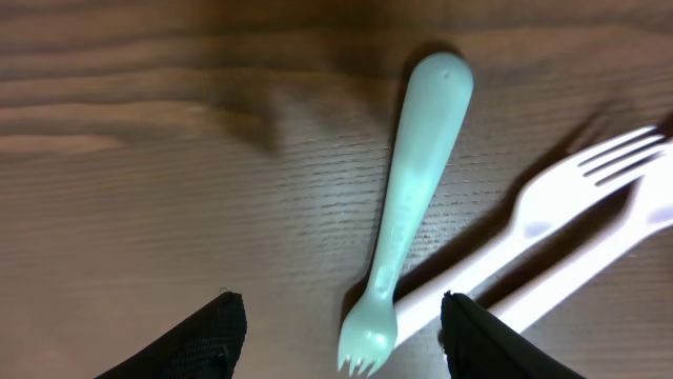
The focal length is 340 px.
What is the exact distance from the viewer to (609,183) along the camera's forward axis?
0.135m

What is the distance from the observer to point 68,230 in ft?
0.520

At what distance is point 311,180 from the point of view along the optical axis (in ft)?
0.470

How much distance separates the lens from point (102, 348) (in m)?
0.190

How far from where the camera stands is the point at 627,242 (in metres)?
0.140

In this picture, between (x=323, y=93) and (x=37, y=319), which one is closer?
(x=323, y=93)

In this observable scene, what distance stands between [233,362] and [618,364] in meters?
0.204

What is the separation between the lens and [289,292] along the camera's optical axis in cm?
16.8

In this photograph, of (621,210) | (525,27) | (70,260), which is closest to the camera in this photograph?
(525,27)

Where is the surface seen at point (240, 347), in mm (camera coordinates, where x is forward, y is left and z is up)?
(96, 28, -44)

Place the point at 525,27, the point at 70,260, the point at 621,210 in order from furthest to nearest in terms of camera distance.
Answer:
the point at 70,260
the point at 621,210
the point at 525,27

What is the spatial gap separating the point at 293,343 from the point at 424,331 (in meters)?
0.069

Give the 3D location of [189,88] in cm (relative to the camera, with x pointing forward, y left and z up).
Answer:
(13.0, 5.7, 3.9)

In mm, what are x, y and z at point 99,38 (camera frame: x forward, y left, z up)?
(123, 87, 55)

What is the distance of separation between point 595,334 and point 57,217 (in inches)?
10.56

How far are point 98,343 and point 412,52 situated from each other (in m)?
0.220

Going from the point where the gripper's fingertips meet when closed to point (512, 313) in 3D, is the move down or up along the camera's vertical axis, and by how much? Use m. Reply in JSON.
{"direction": "down", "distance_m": 0.025}

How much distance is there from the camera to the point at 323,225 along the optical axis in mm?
152

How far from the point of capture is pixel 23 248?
16.4cm

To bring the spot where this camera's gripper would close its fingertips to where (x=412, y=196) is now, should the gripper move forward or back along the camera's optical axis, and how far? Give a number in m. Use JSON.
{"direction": "forward", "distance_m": 0.042}

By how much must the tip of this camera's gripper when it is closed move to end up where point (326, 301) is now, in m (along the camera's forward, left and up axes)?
(0.074, 0.005, -0.022)

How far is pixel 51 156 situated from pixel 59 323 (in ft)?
0.328

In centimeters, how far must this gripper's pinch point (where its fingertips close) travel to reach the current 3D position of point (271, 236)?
6.8

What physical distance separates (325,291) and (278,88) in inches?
3.81

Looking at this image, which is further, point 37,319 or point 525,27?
point 37,319

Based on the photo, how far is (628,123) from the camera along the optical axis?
0.422 feet

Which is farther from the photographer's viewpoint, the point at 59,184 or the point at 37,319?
the point at 37,319
